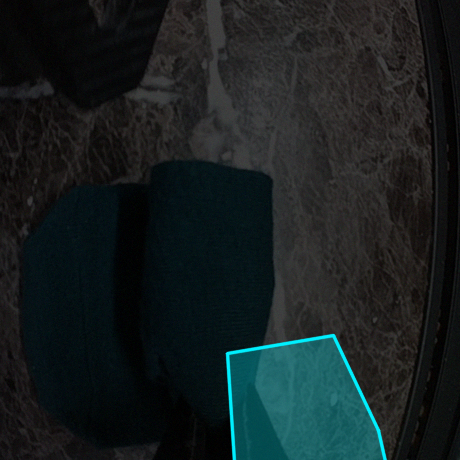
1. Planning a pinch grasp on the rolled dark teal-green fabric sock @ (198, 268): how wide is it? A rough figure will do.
0.03 meters.
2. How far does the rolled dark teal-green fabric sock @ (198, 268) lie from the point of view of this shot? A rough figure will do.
0.08 meters.
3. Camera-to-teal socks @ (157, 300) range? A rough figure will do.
0.08 meters.
